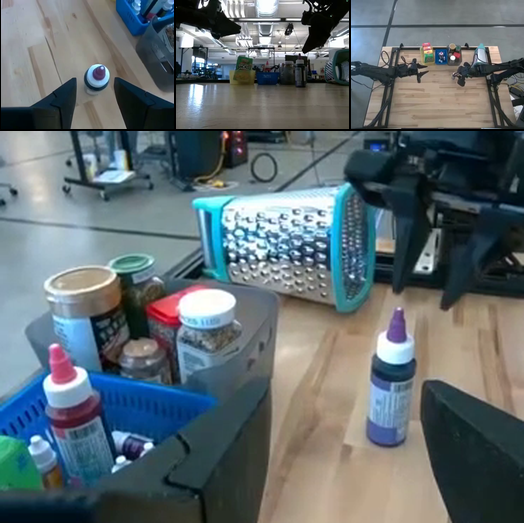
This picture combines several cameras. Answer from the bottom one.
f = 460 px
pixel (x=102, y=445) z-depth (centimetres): 33
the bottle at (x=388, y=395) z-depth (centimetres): 35
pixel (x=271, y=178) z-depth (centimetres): 428
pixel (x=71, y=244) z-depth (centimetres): 320
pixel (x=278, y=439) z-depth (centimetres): 39
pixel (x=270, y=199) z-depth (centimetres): 56
